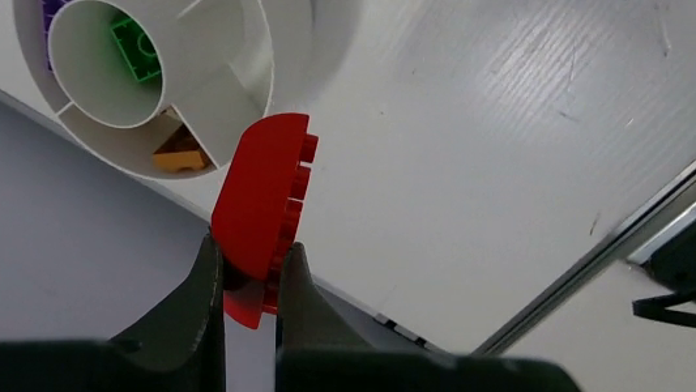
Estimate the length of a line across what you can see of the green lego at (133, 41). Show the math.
Actual size ≈ 3.5 cm
Edge pixels: (121, 17), (152, 79)
Size in pixels = √((152 - 121)² + (79 - 17)²) = 69 px
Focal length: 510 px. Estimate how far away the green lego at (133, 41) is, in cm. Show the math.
Distance from the camera = focal length · actual size / size in pixels = 510 · 3.5 / 69 = 25.9 cm
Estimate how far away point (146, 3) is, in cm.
23.1
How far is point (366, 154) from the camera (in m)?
0.35
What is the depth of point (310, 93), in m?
0.34
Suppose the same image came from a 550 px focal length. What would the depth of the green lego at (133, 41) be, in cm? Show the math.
Distance from the camera = focal length · actual size / size in pixels = 550 · 3.5 / 69 = 27.9 cm
